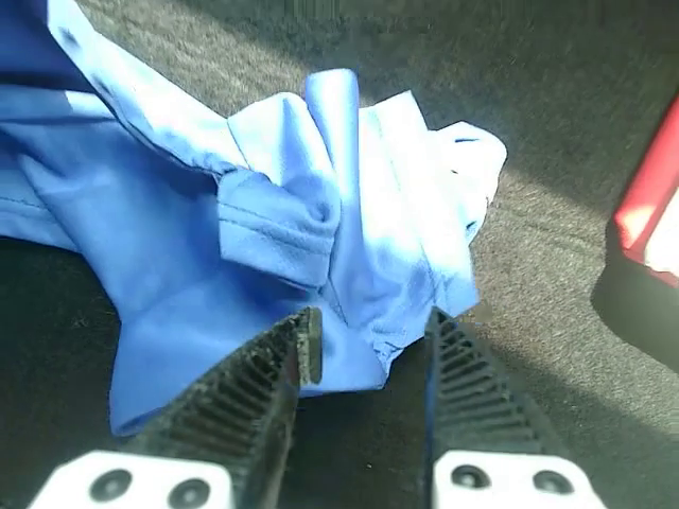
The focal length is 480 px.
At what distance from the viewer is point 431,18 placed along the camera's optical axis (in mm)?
236

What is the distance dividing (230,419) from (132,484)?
24 millimetres

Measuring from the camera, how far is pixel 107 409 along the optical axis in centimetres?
25.7

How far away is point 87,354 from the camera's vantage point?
0.827 feet

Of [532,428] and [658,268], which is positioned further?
[658,268]

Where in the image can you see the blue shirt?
(213, 234)

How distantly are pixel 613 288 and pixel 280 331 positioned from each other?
20.6 centimetres

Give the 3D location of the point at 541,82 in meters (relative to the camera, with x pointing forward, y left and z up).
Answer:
(0.241, -0.103, 0.082)

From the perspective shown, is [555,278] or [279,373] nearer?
[279,373]

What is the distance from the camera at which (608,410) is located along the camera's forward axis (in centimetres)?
26.2

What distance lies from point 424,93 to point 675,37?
12.8 centimetres

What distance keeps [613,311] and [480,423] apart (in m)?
0.205

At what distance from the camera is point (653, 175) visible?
0.771 ft

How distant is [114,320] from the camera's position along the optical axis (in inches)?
9.92

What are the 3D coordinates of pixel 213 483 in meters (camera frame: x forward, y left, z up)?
(0.074, 0.018, -0.036)

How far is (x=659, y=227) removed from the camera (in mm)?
220

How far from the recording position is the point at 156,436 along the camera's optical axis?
0.086 meters
